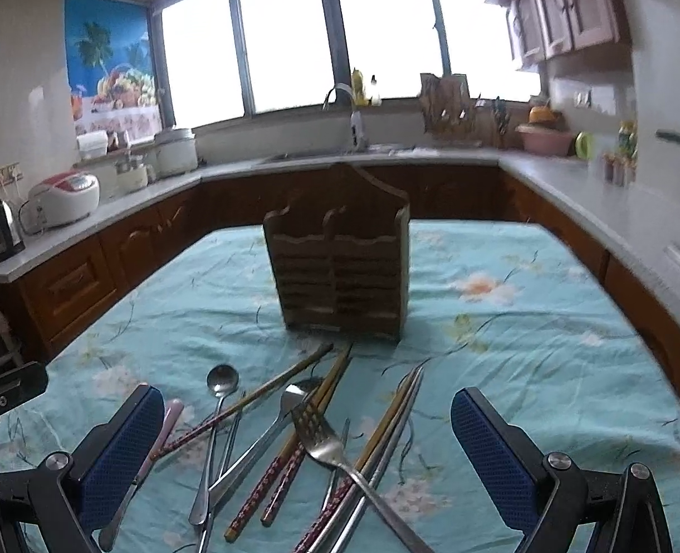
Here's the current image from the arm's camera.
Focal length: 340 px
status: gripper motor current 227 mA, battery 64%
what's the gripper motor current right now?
227 mA
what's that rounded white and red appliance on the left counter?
it looks like a rice cooker.
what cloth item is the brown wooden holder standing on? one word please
tablecloth
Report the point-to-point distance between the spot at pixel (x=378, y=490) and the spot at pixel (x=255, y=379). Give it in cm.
15.6
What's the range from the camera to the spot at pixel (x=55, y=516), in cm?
3.6
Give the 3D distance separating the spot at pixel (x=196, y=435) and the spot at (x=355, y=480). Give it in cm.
13.1
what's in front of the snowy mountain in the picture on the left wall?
there's no snowy mountain in that picture, it shows a palm tree against blue with fruit in front.
